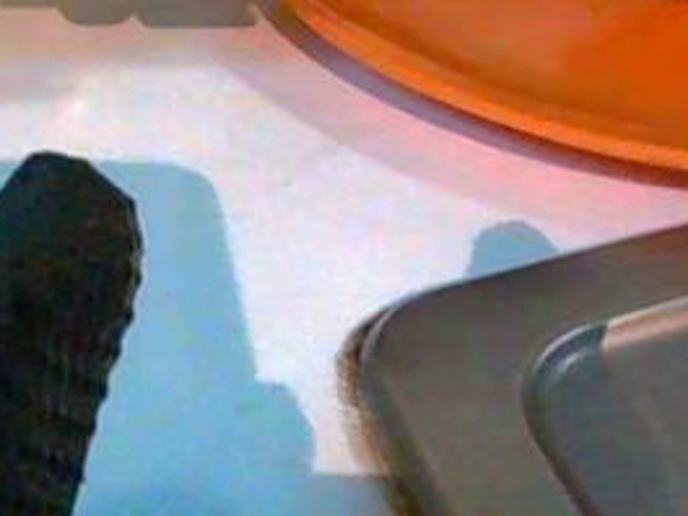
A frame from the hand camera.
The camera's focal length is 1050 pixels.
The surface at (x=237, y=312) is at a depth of 18.8 centimeters.
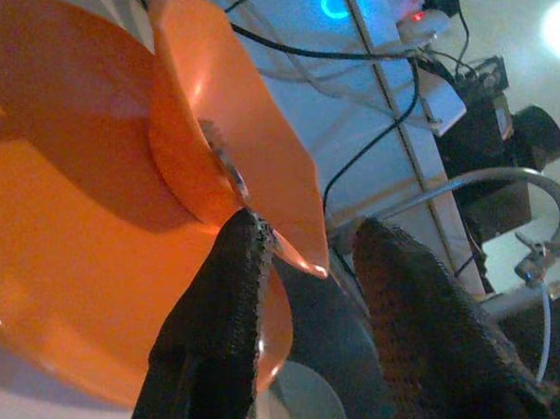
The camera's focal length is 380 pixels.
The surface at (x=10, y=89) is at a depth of 13.8 centimeters.
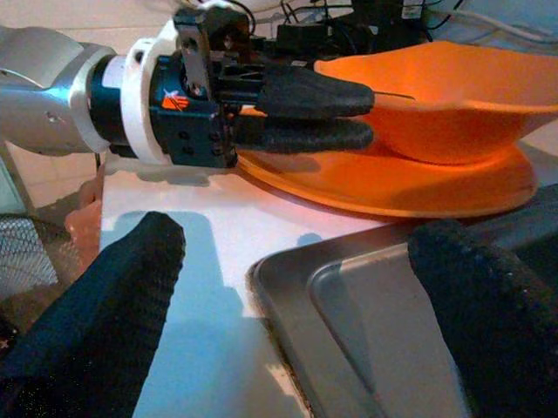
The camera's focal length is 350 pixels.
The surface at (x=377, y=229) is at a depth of 19.6 centimeters.
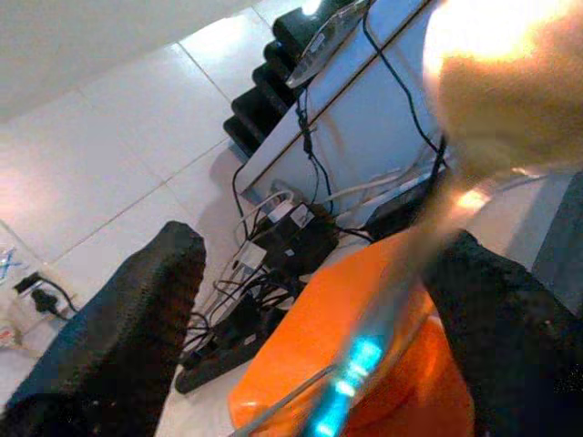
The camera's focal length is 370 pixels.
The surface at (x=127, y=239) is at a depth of 75.4 centimeters.
